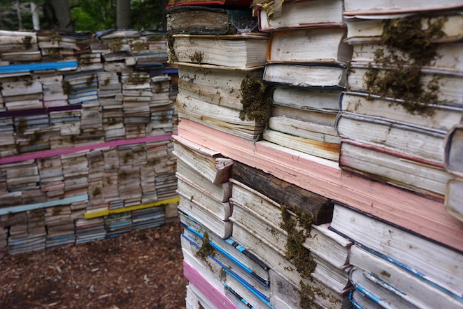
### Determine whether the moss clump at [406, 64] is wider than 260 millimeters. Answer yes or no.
No.

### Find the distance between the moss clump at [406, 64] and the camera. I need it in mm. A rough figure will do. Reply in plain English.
Its depth is about 838 millimeters.

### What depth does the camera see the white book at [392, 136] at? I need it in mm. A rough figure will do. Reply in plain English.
The white book at [392, 136] sits about 874 millimeters away.

